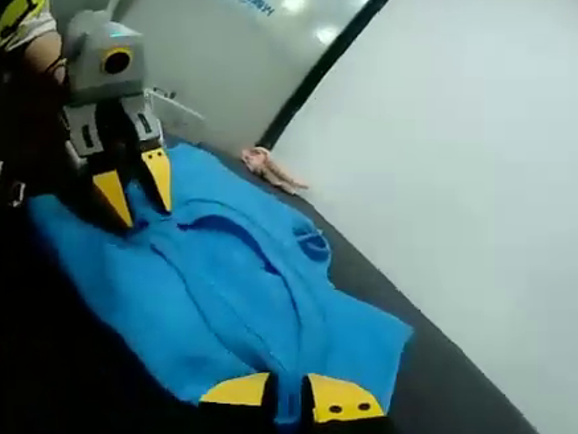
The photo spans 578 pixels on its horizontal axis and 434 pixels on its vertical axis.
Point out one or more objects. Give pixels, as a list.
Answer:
- blue cloth (228,287)

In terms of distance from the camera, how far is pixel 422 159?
67.0cm

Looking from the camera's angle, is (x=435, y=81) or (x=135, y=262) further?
(x=435, y=81)

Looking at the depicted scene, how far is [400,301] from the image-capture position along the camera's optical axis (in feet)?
1.688

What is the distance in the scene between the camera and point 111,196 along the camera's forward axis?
17.7 centimetres

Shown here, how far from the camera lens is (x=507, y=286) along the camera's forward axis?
0.439 metres

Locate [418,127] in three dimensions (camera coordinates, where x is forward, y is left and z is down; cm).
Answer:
(70.1, -36.1, -26.0)

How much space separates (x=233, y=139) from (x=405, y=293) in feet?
2.791

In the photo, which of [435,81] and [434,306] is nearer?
[434,306]

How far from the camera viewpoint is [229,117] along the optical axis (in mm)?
1024

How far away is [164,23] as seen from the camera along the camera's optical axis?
69.7cm

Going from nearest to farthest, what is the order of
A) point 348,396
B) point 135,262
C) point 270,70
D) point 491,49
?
point 348,396, point 135,262, point 491,49, point 270,70

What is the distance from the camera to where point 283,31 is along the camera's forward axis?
907 mm

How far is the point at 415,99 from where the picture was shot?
2.394 ft

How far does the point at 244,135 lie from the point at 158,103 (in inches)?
23.57

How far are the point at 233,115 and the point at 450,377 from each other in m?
1.055

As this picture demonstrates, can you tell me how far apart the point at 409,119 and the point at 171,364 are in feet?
2.705

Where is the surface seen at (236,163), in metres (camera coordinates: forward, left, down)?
(0.760, 0.147, -0.151)
